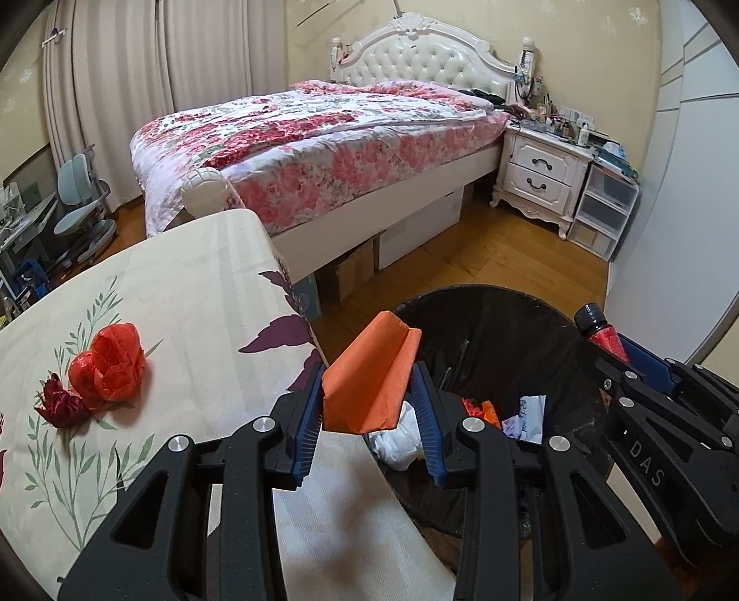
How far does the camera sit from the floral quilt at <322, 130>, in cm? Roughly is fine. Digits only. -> 67
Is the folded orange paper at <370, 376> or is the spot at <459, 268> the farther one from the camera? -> spot at <459, 268>
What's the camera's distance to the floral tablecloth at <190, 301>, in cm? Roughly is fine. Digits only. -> 21
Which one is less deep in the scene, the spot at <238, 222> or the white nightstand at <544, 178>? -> spot at <238, 222>
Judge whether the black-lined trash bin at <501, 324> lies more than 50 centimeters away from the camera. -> No.
